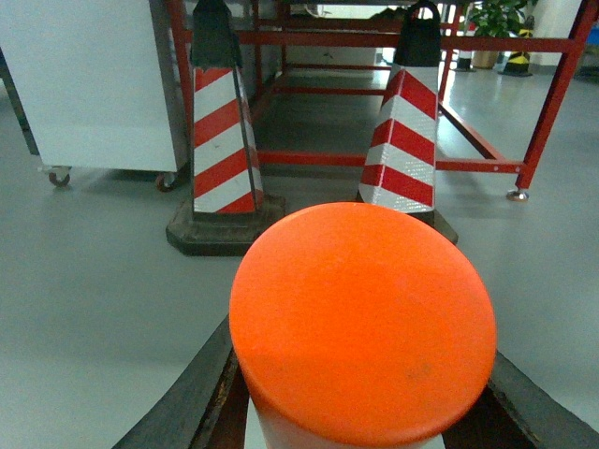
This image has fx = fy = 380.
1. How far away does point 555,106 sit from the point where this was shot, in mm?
1282
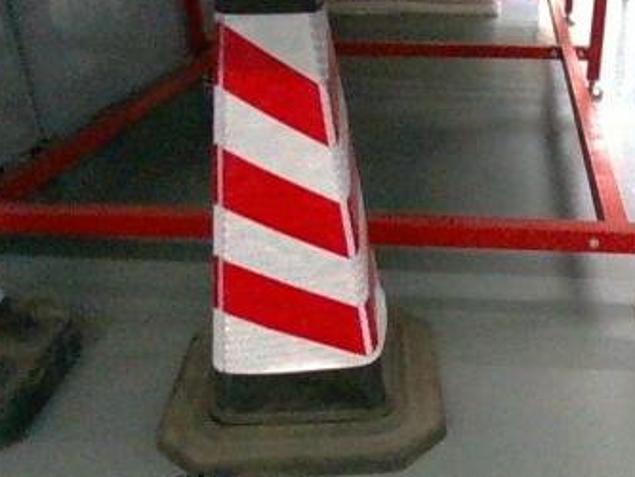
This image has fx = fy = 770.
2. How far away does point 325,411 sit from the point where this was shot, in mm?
968
